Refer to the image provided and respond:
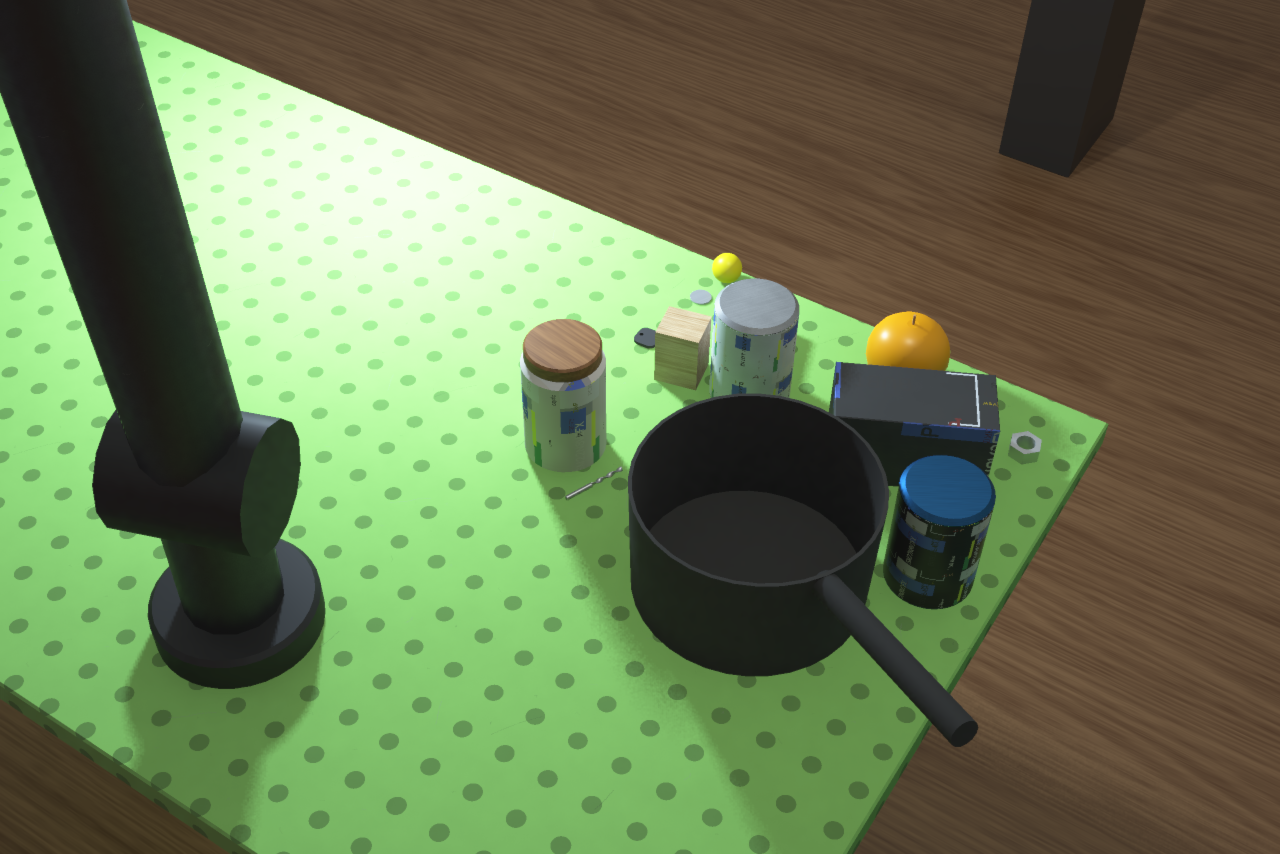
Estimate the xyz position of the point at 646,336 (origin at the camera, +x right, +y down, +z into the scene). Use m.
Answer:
(0.006, -0.086, 1.457)

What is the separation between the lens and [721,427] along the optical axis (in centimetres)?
126.2

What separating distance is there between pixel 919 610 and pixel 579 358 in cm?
34.3

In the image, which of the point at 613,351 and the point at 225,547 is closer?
the point at 225,547

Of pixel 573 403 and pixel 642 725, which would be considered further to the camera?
pixel 573 403

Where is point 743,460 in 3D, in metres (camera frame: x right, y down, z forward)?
(0.087, 0.028, 1.293)

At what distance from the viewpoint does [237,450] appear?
3.427 feet

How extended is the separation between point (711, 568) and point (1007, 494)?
0.274 meters

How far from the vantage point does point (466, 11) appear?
10.228 ft

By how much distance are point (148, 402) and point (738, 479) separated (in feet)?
1.703

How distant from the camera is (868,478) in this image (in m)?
1.215

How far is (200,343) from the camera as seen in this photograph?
3.195 feet

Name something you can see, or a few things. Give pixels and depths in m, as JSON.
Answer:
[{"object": "jar", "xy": [564, 395], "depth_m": 1.262}, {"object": "block", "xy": [682, 348], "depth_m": 1.380}]

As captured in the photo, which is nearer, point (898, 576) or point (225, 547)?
point (225, 547)

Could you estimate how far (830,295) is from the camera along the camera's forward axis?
251.0 centimetres

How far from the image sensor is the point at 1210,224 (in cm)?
265.6

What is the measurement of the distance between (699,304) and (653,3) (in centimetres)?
181.8

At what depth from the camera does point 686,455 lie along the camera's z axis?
1.268 m
